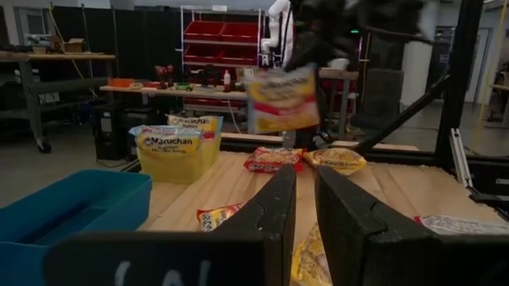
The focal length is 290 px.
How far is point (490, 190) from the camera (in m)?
0.747
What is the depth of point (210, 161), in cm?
66.2
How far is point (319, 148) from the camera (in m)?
0.766
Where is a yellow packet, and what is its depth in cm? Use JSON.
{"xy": [347, 162], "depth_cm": 64.3}
